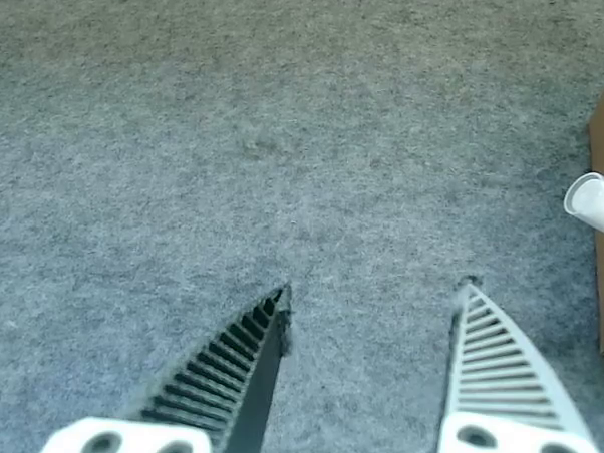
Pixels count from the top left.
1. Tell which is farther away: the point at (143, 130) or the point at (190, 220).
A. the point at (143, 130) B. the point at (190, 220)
A.
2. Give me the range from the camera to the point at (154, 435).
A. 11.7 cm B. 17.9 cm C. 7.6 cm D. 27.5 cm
C.
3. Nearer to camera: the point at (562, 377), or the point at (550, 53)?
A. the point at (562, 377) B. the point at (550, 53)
A.
